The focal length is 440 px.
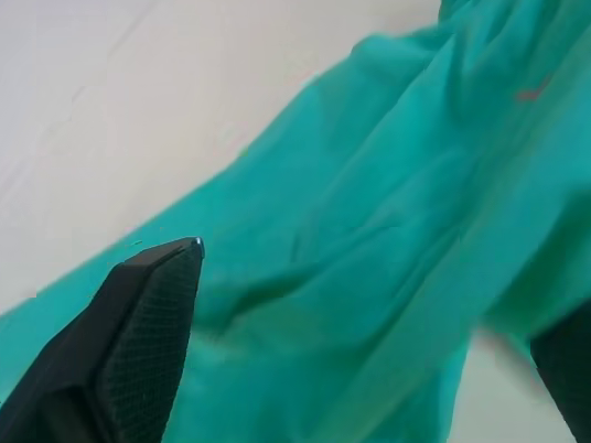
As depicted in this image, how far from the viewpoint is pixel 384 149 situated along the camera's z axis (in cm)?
15.3

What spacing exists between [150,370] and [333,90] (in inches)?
6.19

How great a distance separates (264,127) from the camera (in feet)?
0.77

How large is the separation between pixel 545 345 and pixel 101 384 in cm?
7.4

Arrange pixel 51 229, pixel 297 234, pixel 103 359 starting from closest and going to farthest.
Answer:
pixel 103 359
pixel 297 234
pixel 51 229

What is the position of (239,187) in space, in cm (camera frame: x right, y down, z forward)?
(-2.4, -1.5, 19.3)

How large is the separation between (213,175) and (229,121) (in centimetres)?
4.2

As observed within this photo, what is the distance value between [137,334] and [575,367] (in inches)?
2.90

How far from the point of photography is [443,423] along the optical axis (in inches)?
4.76

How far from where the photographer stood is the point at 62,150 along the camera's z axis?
244 mm

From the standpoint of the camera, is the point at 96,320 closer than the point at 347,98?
Yes

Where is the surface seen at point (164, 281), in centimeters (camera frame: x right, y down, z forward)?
(-2.4, 1.1, 8.2)

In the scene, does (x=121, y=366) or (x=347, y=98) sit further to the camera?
(x=347, y=98)

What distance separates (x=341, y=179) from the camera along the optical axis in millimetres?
155

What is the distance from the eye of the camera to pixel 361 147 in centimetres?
16.8

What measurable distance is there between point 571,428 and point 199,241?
84 millimetres

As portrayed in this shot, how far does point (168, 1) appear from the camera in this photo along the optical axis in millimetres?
326

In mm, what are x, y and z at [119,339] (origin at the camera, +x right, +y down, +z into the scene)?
(-26, 17, 65)

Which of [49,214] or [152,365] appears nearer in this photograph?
[152,365]

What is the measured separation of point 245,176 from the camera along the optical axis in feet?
0.65

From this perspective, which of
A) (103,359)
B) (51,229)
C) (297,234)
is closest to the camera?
(103,359)

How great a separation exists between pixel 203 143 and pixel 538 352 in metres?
0.20

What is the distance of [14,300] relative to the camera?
7.52 inches
